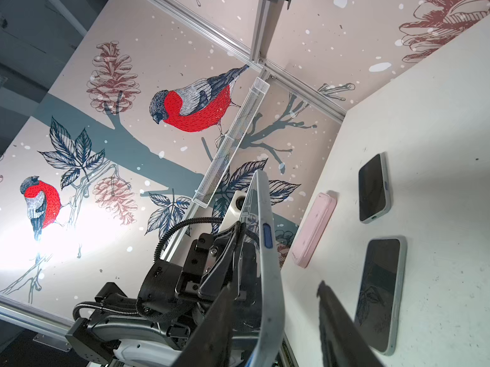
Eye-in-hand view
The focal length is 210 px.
Query: Gripper needs to face the phone seen at (376, 313). What's the shift across and up/down?
Result: 5.8 inches right and 8.7 inches down
Query: How far forward, along the gripper's axis, is the phone seen at (376, 313) from the tips of the jaws?
Result: 5.3 inches
